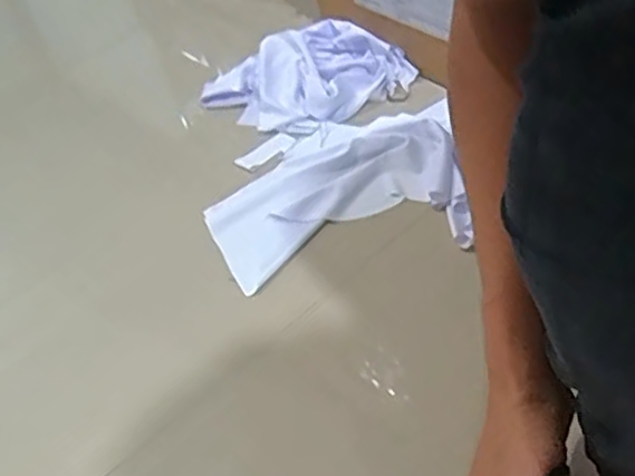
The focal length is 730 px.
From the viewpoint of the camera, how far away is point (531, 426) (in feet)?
1.37

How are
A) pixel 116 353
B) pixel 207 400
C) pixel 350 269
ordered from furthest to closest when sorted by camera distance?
pixel 116 353
pixel 350 269
pixel 207 400

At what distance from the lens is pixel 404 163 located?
784 millimetres

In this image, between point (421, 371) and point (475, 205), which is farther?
point (421, 371)

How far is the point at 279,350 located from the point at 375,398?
0.10 m

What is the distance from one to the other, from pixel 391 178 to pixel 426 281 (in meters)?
0.14

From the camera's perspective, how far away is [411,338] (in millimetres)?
675

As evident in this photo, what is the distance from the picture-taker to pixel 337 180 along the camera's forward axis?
0.79 metres

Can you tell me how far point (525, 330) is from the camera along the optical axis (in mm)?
444

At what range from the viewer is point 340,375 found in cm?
66.1

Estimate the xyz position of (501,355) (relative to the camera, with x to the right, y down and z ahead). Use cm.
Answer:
(11.6, 7.3, 44.5)

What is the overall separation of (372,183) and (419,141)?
0.07m

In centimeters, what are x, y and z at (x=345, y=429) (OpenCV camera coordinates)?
(2.5, 17.3, 64.7)

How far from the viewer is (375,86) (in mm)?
886

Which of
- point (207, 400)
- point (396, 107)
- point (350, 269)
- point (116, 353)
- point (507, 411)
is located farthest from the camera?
point (116, 353)

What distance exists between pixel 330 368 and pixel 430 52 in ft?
1.42

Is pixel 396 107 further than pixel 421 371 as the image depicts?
Yes

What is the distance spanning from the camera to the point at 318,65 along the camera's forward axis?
0.92 meters

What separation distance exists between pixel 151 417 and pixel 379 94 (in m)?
0.46

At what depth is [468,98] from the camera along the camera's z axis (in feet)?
1.51

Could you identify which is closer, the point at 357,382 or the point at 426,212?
the point at 357,382

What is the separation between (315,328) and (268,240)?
0.12m

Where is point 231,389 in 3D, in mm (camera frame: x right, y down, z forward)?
(-74, 133, 643)
